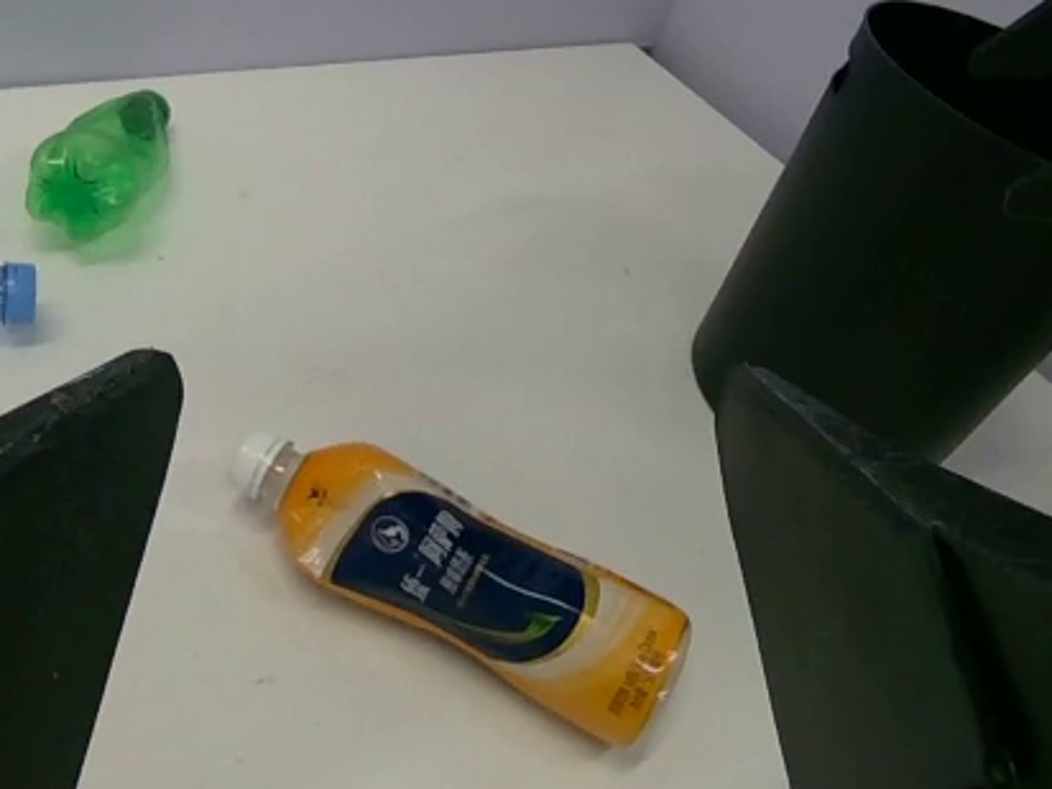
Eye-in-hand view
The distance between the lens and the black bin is 0.520 metres.
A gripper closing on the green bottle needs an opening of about 0.062 metres.
